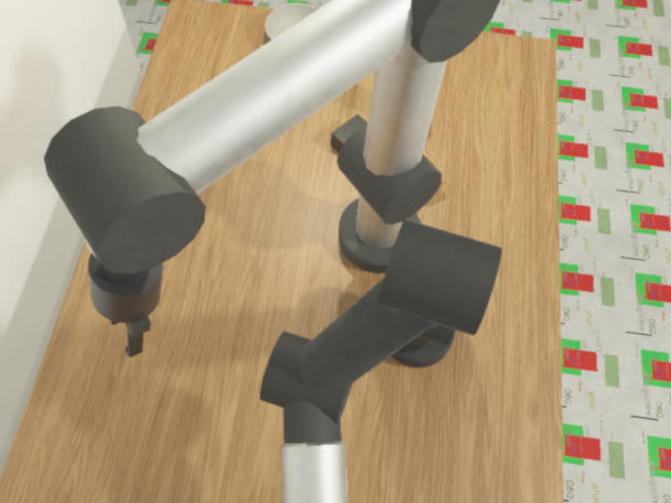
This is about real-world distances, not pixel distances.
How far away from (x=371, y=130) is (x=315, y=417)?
35.6 cm

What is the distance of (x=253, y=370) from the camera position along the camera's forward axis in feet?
3.290

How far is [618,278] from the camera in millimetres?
2141

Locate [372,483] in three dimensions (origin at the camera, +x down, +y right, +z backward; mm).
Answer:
(319, 51, -930)

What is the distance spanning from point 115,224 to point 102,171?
0.048 m

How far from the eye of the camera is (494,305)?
1060 millimetres

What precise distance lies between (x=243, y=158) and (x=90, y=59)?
0.850 m

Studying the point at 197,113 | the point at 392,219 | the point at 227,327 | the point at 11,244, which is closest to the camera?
the point at 197,113

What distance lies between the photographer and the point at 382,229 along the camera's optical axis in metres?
1.010

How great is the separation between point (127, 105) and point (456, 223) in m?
0.836

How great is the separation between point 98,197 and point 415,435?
596 mm

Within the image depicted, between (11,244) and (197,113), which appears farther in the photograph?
(11,244)

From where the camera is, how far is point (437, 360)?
3.267ft

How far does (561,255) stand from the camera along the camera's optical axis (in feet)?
7.138

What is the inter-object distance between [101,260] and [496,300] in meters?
0.673

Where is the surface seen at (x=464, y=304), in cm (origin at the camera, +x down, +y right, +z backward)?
(4.5, 11.0, -57.7)

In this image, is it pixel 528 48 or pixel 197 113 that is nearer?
pixel 197 113

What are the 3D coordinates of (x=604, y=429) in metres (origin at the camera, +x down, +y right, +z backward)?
(0.502, 0.757, -1.915)

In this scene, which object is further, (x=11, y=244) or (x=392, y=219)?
(x=11, y=244)

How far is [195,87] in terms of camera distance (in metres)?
1.257

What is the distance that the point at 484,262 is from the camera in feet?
1.902

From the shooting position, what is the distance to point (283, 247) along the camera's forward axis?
1.102 meters

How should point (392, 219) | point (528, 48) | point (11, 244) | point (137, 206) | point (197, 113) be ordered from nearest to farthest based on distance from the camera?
point (137, 206) < point (197, 113) < point (392, 219) < point (11, 244) < point (528, 48)
